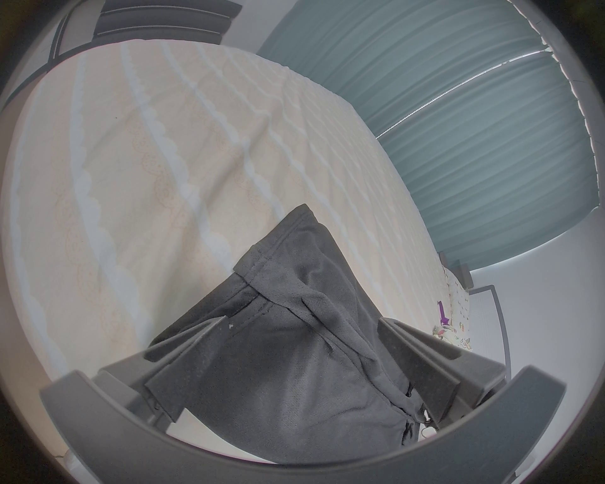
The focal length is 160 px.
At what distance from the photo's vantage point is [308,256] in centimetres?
15.0

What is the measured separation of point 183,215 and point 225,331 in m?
0.087

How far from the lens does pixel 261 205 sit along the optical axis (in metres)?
0.158

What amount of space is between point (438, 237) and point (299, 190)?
1.809 m

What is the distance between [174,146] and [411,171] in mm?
1611

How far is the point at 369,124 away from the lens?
3.779 ft

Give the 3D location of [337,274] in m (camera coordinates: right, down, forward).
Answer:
(0.037, 0.033, 0.163)

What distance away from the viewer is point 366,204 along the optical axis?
0.326m

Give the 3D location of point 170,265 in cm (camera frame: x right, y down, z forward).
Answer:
(-8.7, 1.5, 9.0)

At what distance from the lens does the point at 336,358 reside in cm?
13.6

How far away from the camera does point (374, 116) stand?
1.094 meters

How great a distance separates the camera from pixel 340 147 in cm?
35.4

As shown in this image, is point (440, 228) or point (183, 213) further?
point (440, 228)

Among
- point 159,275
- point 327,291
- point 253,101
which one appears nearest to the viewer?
point 159,275

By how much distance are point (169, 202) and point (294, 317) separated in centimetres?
13.4

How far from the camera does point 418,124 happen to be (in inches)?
37.28

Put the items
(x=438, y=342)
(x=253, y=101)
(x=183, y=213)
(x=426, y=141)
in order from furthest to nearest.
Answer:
(x=426, y=141), (x=253, y=101), (x=183, y=213), (x=438, y=342)

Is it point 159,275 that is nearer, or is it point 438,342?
point 438,342

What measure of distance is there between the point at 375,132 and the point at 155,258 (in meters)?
1.613

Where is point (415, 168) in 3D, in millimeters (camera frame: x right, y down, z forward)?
(983, -634, 1154)

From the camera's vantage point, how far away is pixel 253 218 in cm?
14.7

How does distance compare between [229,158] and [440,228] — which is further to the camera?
[440,228]

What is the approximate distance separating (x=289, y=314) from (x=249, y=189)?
122mm
